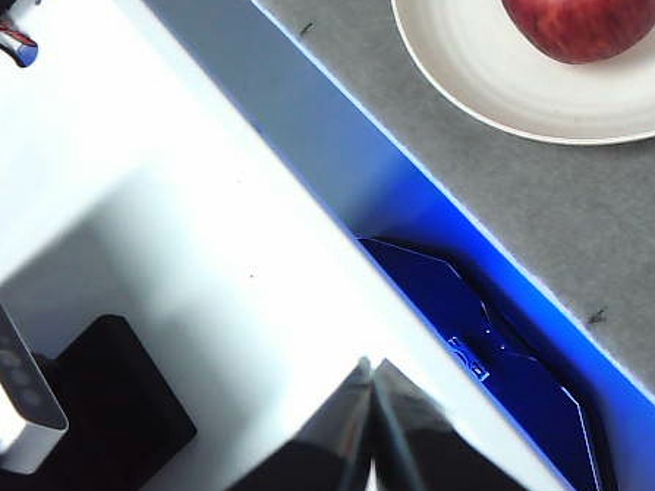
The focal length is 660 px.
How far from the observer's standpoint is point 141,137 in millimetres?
401

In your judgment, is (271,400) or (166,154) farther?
(166,154)

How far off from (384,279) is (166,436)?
0.460 feet

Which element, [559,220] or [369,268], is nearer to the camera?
[559,220]

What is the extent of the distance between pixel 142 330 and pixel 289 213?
10.8cm

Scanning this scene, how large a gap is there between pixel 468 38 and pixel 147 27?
0.20 metres

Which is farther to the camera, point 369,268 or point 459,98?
point 369,268

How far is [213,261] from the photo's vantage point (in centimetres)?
36.6

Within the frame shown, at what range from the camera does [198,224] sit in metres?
0.37

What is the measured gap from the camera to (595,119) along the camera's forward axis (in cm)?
29.1

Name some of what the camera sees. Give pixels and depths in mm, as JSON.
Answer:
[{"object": "plate", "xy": [452, 5], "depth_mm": 331}]

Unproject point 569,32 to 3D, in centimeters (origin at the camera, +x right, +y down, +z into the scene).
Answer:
(9.7, -8.5, 26.0)

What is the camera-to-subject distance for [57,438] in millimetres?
303

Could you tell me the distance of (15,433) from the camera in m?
0.28

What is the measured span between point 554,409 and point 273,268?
643 mm

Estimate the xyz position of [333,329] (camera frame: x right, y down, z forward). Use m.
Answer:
(0.003, 0.042, 0.331)

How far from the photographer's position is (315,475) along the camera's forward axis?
8.7cm

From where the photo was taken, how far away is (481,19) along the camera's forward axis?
32.5 centimetres
